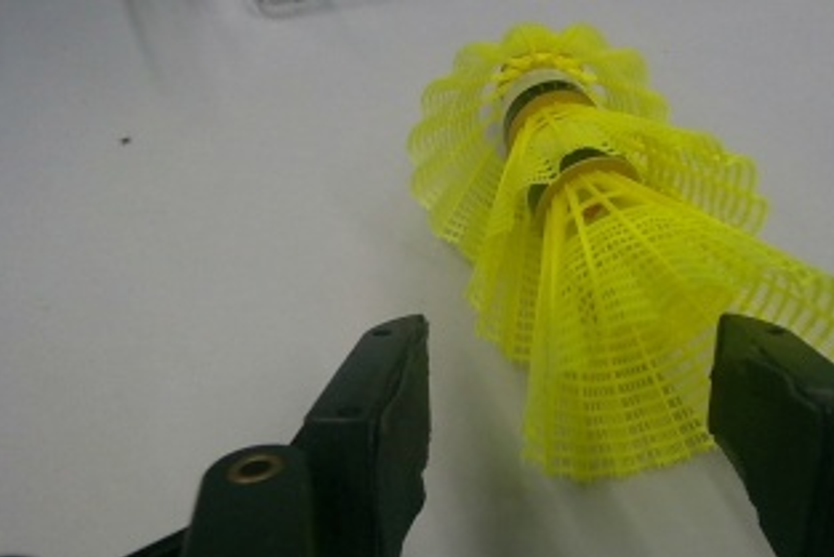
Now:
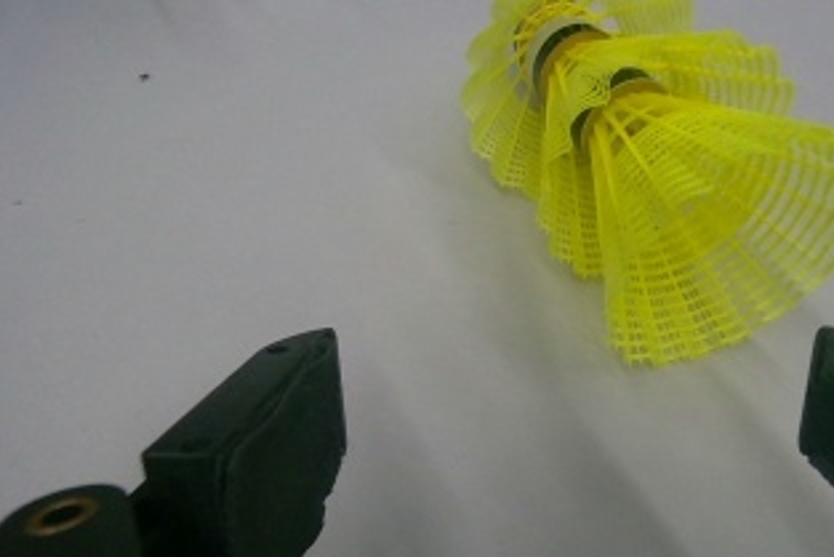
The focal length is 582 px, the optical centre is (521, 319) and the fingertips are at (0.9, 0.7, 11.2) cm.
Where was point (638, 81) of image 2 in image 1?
[608, 159]
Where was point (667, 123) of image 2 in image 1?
[627, 220]
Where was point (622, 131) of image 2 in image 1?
[578, 215]
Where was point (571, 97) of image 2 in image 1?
[525, 166]
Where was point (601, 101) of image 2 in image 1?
[550, 181]
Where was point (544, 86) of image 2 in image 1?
[512, 139]
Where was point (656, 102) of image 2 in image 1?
[623, 188]
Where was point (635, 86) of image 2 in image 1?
[604, 164]
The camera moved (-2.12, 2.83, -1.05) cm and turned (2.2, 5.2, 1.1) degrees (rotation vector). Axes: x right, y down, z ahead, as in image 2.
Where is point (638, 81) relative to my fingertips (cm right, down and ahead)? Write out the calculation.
Match in image 1: (608, 159)
Lens distortion: small
Without the rotation = (608, 159) rotated by (-2.2, -5.2, -1.1) degrees = (551, 183)
Parallax in y = 183 - 81 = 102 px
Pixels from centre = 183 - 319 = -136 px
Depth = (focal length * move down - pixels from centre * move ahead) / parallax = (582 * 2.83 - (-136) * (-1.05)) / 102 = (1647.06 - 142.8) / 102 = 1504.26 / 102 = 14.7 cm
Right of the camera = (x - centre x) * depth / focal length = (638 - 521) * 14.7 / 582 = 3.0 cm
Down from the camera = (y - centre y) * depth / focal length = (81 - 319) * 14.7 / 582 = -6.0 cm
From the fingertips = (right, down, depth) - fingertips = (3.0, -6.0, 14.7) - (0.9, 0.7, 11.2) = (2.1, -6.7, 3.5) cm
Would closing now pinch that exact spot? no
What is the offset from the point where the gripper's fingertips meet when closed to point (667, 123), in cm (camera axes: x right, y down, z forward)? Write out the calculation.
Match in image 1: (627, 220)
Lens distortion: small
Without the rotation = (627, 220) rotated by (-2.2, -5.2, -1.1) degrees = (571, 242)
Parallax in y = 242 - 123 = 119 px
Pixels from centre = 242 - 319 = -77 px
Depth = (focal length * move down - pixels from centre * move ahead) / parallax = (582 * 2.83 - (-77) * (-1.05)) / 119 = (1647.06 - 80.85) / 119 = 1566.21 / 119 = 13.2 cm
Right of the camera = (x - centre x) * depth / focal length = (667 - 521) * 13.2 / 582 = 3.3 cm
Down from the camera = (y - centre y) * depth / focal length = (123 - 319) * 13.2 / 582 = -4.4 cm
From the fingertips = (right, down, depth) - fingertips = (3.3, -4.4, 13.2) - (0.9, 0.7, 11.2) = (2.4, -5.1, 2.0) cm
Would closing now pinch that exact spot? no
